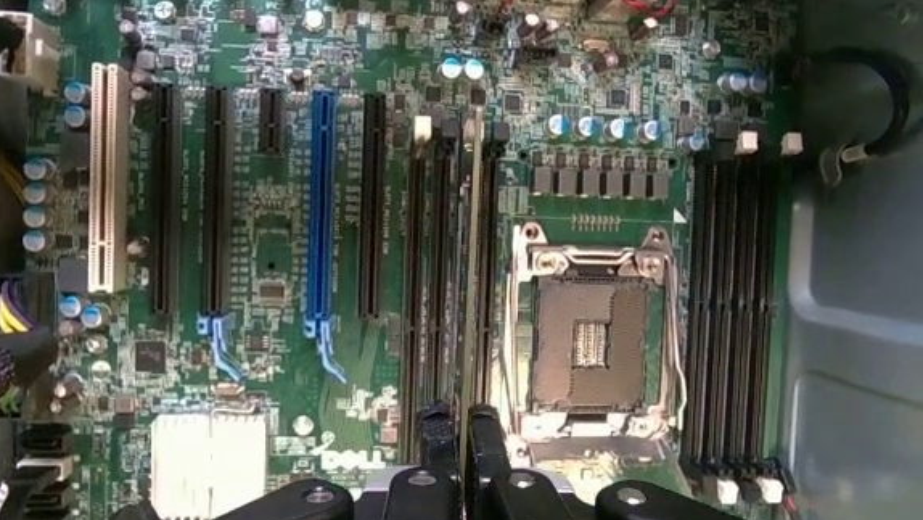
- Exceeds 9 cm in width: the empty processor socket?
- No.
